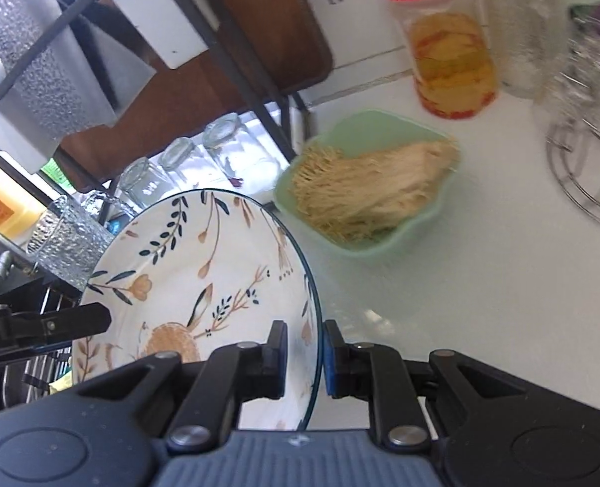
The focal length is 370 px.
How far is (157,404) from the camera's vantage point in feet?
0.227

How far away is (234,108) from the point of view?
386 millimetres

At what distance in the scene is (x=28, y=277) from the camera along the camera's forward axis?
63.2 cm

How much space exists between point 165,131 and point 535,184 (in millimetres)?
404

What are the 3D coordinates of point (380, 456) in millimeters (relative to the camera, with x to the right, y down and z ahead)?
(13, 34, 50)

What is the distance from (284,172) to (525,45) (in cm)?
27.9

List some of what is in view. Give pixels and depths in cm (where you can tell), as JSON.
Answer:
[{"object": "pale green plastic basket", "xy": [397, 234], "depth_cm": 24.5}, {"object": "clear jar", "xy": [444, 42]}]

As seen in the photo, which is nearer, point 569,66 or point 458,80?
point 569,66

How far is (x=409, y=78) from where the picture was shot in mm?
431

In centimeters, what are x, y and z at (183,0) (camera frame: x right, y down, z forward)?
(-8.4, -17.5, 21.5)

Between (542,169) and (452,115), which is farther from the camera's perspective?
(452,115)

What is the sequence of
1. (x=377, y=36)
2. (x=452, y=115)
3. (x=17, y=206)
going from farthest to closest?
(x=17, y=206) > (x=377, y=36) > (x=452, y=115)

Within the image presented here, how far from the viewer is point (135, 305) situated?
0.208 meters

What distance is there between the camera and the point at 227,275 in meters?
0.192

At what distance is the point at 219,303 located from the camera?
191mm

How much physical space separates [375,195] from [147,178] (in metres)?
0.305

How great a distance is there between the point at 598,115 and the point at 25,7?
0.476 m

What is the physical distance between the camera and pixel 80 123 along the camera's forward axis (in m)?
0.305
